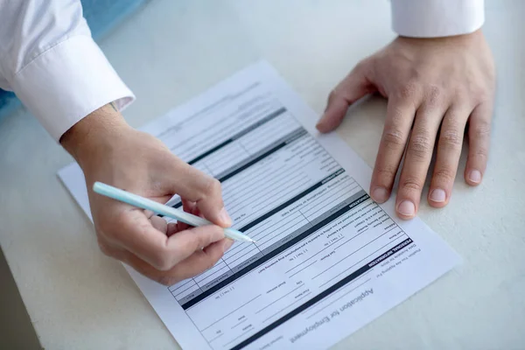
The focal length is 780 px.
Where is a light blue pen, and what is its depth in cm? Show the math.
Position in the image: (163, 210)
Edges: (93, 185), (254, 241)
Size in the image = sqrt((254 - 93)^2 + (241 - 185)^2) = 170 px
True size ≈ 13.2 cm
Distance = focal length * true size / size in the image = 780 * 13.2 / 170 = 60.6 cm
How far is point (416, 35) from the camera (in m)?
0.727
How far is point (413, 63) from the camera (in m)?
0.722
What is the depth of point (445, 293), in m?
0.629
